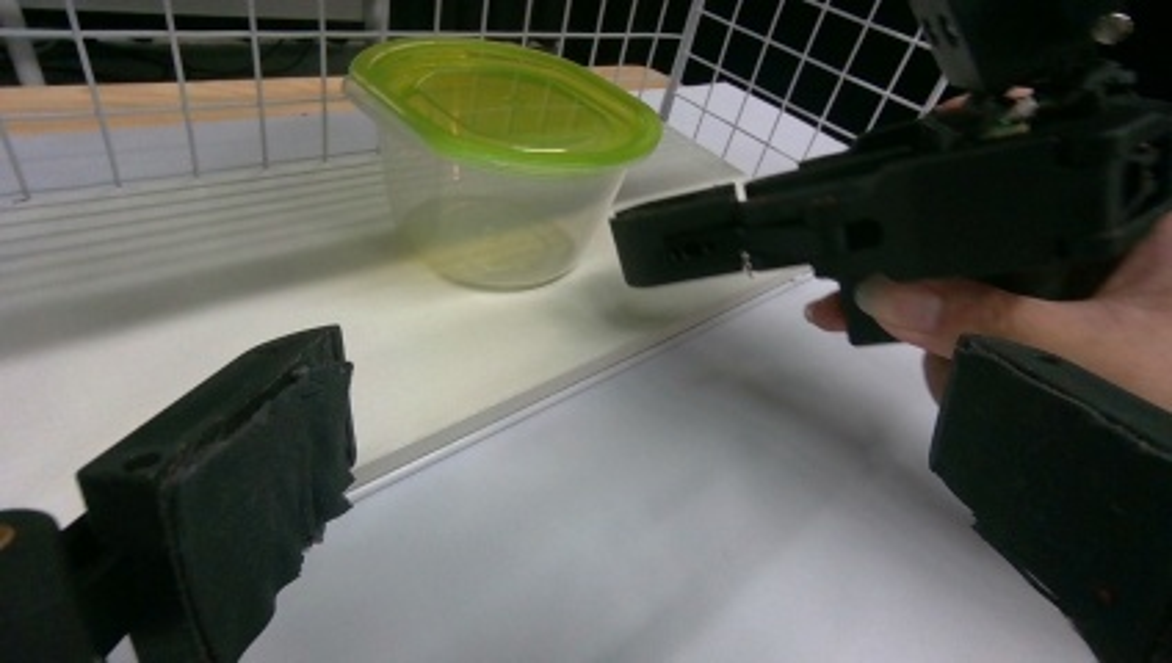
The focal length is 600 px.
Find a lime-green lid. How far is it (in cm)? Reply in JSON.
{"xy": [509, 109], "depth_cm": 23.8}
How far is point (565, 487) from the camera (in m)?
0.186
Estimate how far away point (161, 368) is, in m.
0.166
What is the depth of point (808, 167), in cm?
19.2
